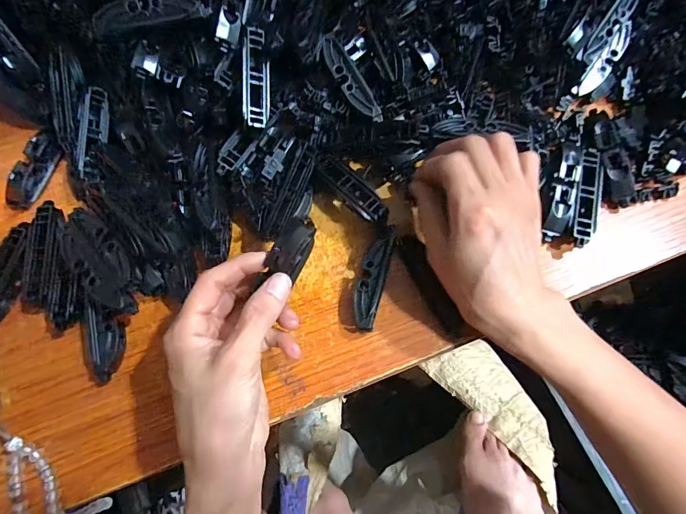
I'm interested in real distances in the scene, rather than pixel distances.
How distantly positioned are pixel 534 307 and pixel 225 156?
234 mm

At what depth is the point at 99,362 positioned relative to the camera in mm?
267

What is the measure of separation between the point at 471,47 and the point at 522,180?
163 millimetres

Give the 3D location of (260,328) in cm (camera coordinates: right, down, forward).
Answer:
(-4.6, 4.0, 21.0)

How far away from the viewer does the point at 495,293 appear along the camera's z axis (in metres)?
0.22

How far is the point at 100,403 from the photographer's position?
10.65 inches

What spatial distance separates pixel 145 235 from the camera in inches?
10.67

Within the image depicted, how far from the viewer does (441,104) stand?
30.2 centimetres

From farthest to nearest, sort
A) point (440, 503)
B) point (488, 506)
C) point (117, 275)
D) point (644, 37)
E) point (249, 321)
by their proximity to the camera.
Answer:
point (440, 503)
point (488, 506)
point (644, 37)
point (117, 275)
point (249, 321)

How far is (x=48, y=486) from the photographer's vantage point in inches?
9.84

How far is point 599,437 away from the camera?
0.24 m

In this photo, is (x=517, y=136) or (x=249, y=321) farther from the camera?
(x=517, y=136)

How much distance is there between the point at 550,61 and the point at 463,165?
0.17m

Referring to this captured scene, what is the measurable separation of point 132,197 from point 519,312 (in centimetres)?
27.3

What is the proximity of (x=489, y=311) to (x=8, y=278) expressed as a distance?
1.139 ft

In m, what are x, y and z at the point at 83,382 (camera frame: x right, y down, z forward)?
(-0.187, 0.091, 0.275)

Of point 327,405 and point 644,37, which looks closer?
point 644,37

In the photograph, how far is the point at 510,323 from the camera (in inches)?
8.70

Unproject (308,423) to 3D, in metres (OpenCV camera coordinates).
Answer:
(-0.043, 0.207, 0.472)

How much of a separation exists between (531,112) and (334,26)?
174 millimetres

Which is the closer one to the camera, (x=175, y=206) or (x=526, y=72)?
(x=175, y=206)

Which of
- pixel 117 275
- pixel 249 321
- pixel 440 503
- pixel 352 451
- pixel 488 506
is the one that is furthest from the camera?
pixel 352 451

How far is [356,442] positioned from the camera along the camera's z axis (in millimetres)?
654
